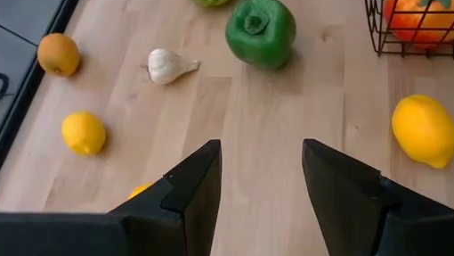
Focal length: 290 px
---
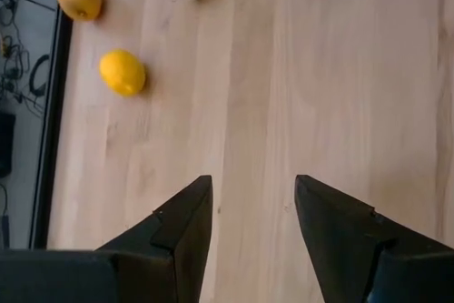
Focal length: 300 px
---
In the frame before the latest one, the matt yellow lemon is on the right.
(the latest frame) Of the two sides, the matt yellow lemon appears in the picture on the left.
